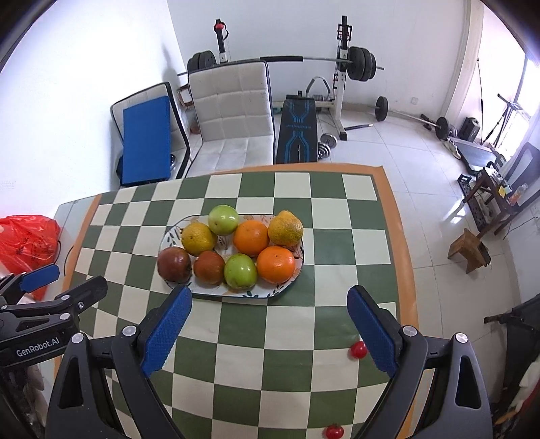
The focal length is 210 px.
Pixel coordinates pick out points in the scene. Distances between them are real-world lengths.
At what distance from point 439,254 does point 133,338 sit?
5.190ft

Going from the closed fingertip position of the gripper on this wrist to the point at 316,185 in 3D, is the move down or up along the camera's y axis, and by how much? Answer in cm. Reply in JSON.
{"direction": "up", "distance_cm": 13.5}

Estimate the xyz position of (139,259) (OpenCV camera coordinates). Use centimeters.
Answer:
(-28.9, 6.8, 40.1)

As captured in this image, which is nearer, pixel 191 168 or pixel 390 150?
pixel 191 168

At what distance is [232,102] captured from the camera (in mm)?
895

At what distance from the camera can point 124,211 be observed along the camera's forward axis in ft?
1.568

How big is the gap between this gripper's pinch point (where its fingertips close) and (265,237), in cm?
22.3

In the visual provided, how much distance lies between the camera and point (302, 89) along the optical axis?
5.705 feet

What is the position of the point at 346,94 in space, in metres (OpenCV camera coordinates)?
(0.848, -1.452, 1.788)

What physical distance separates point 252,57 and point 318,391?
90.19 inches

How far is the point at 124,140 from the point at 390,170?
1870mm

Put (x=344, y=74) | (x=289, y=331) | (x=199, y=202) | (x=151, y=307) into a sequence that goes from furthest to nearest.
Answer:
(x=344, y=74) > (x=199, y=202) > (x=151, y=307) > (x=289, y=331)

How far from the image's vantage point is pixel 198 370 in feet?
0.938

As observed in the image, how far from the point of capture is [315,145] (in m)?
1.399

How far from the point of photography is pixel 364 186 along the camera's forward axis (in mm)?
445

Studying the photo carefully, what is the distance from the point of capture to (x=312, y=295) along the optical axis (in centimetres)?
34.1

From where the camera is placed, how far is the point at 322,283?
35.0 cm

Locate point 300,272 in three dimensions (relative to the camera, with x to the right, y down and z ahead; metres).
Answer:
(0.058, 0.076, 0.363)

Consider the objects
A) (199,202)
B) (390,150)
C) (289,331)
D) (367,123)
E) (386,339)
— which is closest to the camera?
(386,339)

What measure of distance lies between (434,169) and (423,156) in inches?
6.82

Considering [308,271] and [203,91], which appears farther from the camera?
[203,91]

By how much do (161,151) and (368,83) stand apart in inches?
82.66

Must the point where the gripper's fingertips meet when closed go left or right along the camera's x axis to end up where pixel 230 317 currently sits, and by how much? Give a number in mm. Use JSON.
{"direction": "left", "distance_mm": 66}

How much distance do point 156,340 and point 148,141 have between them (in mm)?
1085

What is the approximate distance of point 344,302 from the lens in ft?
1.077

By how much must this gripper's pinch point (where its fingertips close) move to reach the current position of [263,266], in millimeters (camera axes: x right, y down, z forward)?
(-9, 21, 192)

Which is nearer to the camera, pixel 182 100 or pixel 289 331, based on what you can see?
pixel 289 331
